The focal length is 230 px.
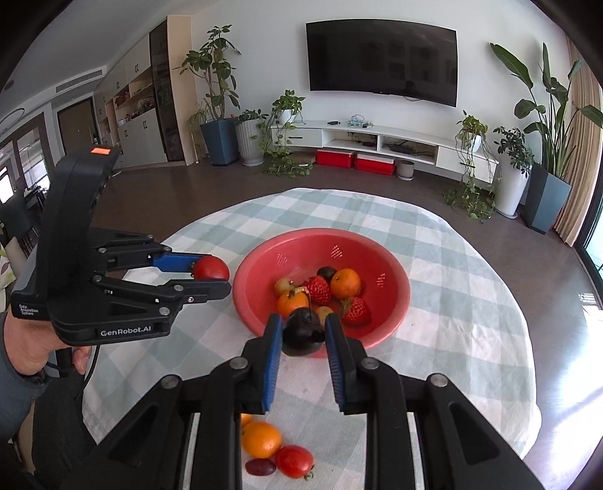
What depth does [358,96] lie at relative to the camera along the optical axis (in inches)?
66.07

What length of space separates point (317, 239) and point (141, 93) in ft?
13.74

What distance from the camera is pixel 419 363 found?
0.711 feet

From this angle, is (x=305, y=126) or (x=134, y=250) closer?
(x=134, y=250)

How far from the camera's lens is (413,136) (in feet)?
5.00

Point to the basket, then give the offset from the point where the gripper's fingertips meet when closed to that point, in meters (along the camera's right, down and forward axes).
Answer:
[396, 271], offset (0.109, -0.024, 0.126)

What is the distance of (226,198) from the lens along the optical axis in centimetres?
173.3

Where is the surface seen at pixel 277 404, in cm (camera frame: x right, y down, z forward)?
(-2.5, 14.3, 19.8)

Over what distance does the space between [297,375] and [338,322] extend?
146mm

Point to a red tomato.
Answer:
(294, 461)

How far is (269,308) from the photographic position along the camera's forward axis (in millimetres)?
279

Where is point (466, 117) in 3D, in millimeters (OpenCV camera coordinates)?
(1300, -1140, 1212)

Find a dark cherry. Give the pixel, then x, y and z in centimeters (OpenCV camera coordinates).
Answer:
(303,334), at (0.1, 3.9, 12.1)

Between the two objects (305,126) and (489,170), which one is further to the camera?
(305,126)

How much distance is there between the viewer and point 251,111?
190.7 cm

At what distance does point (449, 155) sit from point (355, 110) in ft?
3.14

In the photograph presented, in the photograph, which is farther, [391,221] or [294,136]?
[294,136]

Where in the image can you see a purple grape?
(260, 467)

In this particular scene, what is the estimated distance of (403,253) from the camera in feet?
1.19

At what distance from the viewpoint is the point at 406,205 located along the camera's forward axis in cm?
48.8

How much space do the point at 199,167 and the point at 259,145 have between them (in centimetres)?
96.5
